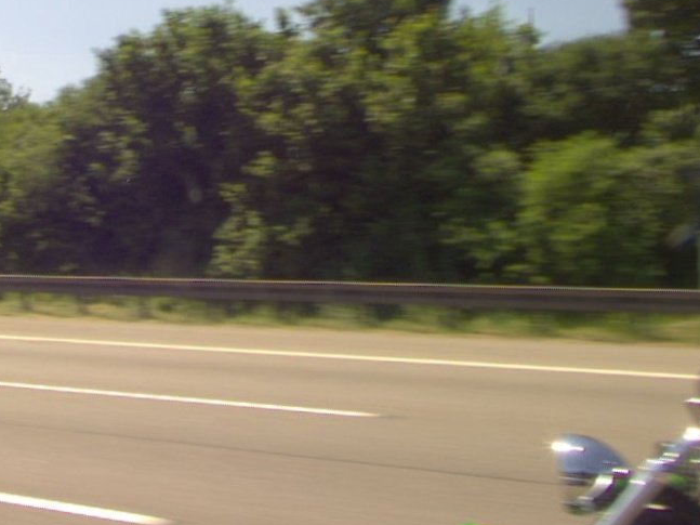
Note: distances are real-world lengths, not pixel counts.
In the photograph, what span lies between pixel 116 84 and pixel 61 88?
2632 mm

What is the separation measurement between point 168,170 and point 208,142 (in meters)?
1.68

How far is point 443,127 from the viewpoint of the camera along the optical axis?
2288cm

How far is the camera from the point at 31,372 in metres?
11.2

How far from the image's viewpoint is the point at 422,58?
22301 mm

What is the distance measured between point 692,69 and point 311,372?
52.3ft

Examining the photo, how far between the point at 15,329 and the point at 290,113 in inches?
345

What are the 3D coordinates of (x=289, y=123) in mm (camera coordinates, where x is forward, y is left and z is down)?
(24287, 1386, -3005)

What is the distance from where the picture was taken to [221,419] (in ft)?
28.3

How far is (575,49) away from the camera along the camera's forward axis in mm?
23823

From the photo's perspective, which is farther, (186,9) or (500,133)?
(186,9)

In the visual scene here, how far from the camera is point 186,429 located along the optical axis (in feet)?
26.8

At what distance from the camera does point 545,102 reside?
75.7 feet

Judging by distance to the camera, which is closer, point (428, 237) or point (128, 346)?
point (128, 346)

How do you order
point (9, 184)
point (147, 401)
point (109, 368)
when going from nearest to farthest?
1. point (147, 401)
2. point (109, 368)
3. point (9, 184)

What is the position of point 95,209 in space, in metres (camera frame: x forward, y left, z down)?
(26.89, 6.54, -1.31)

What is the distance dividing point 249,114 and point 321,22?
10.4ft

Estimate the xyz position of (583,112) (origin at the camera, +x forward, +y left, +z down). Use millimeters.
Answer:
(23222, -4575, -2956)

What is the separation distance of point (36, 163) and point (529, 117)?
39.4ft

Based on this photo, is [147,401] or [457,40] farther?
[457,40]

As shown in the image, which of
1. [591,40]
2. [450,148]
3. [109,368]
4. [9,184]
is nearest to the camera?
[109,368]

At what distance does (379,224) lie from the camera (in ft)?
76.1

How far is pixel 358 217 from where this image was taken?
76.0ft
